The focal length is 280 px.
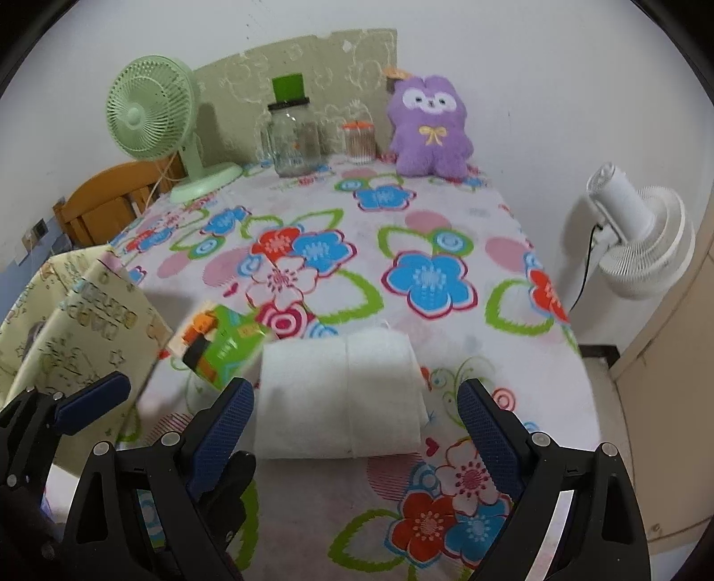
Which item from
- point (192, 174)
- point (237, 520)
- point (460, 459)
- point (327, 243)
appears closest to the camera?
point (237, 520)

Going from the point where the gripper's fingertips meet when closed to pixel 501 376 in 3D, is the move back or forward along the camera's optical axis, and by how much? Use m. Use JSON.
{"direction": "forward", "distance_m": 0.027}

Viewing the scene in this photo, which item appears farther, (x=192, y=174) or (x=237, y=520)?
(x=192, y=174)

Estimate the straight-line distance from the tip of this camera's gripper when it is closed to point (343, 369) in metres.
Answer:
0.01

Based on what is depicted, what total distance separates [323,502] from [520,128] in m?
0.65

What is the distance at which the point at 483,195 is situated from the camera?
13.49 inches

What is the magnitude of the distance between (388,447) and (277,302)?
144mm

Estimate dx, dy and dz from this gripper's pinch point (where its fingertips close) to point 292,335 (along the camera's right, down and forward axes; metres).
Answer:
(-0.045, -0.016, 0.063)

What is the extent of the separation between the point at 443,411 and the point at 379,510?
6.7 cm

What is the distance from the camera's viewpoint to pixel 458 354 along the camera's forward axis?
171 mm

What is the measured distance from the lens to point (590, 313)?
2.348ft

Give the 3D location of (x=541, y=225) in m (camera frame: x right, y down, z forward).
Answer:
(0.458, -0.197, 0.543)

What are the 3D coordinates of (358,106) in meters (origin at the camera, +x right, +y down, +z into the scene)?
(0.007, -0.395, 0.442)

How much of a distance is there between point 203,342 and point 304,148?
1.228 ft

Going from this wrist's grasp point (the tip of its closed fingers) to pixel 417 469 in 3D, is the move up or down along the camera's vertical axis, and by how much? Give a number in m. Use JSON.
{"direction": "down", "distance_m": 0.049}

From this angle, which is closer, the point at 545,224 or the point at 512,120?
the point at 512,120

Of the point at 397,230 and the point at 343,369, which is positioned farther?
the point at 397,230

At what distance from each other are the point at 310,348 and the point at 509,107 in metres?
0.58

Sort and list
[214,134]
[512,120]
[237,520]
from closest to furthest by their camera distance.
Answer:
1. [237,520]
2. [512,120]
3. [214,134]

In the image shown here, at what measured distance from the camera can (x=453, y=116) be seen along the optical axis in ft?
1.13

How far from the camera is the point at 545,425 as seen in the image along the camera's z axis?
12.7 cm

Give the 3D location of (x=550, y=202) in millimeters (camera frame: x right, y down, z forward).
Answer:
(464, -244, 495)

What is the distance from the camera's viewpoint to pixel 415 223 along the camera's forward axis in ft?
0.95

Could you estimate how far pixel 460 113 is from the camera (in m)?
0.35

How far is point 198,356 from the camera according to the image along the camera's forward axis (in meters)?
0.15

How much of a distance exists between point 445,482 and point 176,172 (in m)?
0.80

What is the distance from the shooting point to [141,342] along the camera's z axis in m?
0.16
